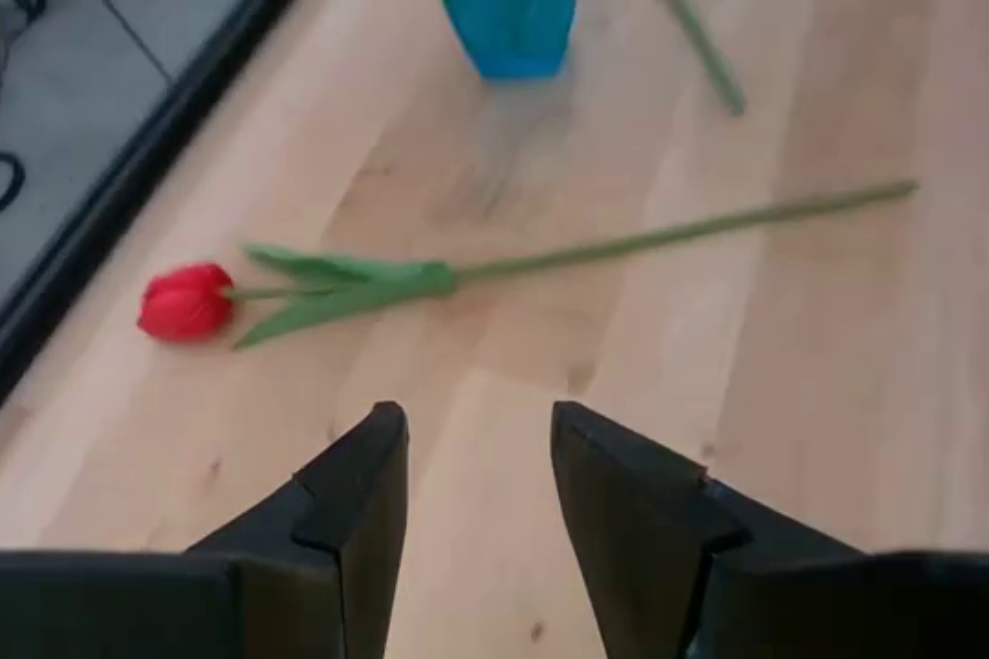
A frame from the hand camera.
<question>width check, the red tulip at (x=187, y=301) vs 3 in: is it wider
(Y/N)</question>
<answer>N</answer>
